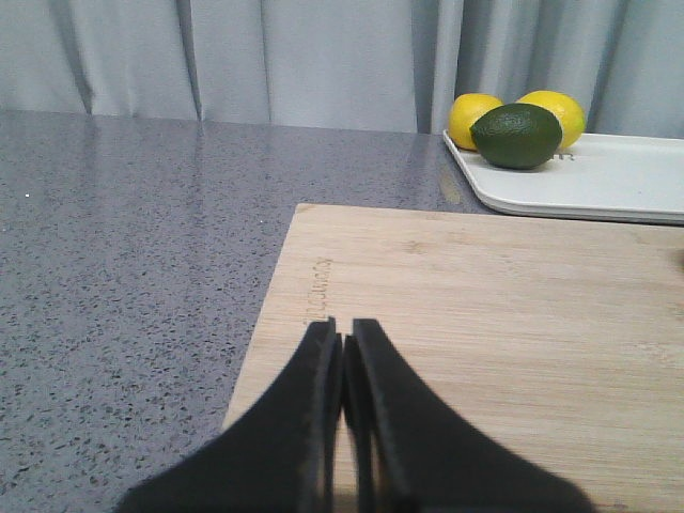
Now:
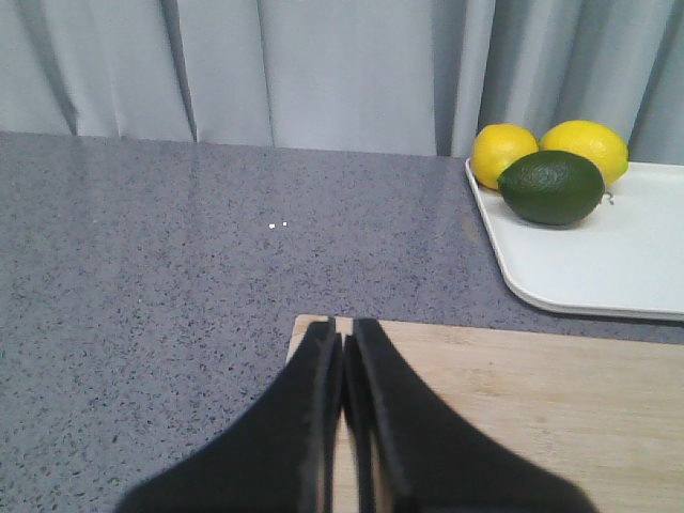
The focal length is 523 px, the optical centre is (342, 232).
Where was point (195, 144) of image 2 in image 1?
[199, 122]
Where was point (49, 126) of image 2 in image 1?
[66, 106]
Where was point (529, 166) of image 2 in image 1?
[496, 114]
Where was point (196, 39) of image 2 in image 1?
[204, 23]
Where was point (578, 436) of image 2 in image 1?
[537, 265]
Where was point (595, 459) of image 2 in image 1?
[551, 275]
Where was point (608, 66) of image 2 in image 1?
[565, 52]
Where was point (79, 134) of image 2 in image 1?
[93, 113]
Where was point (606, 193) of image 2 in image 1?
[568, 154]
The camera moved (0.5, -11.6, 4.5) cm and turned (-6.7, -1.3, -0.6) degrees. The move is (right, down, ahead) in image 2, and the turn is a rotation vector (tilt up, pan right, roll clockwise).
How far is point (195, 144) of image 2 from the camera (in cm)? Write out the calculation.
Same point in image 1: (199, 122)
Lens distortion: small
Without the rotation = (199, 122) rotated by (6.7, 1.3, 0.6) degrees = (209, 56)
Shift in y = 56 − 144 = -88 px
Pixels from centre = 56 − 232 = -176 px
Depth = (focal length × move down − pixels from centre × move ahead) / shift = (523 × (-11.6) − (-176) × 4.5) / (-88) = (-6066.8 − (-792)) / (-88) = -5274.8 / (-88) = 59.9 cm
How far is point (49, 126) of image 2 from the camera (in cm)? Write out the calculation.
Same point in image 1: (66, 106)
Lens distortion: small
Without the rotation = (66, 106) rotated by (6.7, 1.3, 0.6) degrees = (73, 38)
Shift in y = 38 − 126 = -88 px
Pixels from centre = 38 − 232 = -194 px
Depth = (focal length × move down − pixels from centre × move ahead) / shift = (523 × (-11.6) − (-194) × 4.5) / (-88) = (-6066.8 − (-873)) / (-88) = -5193.8 / (-88) = 59.0 cm
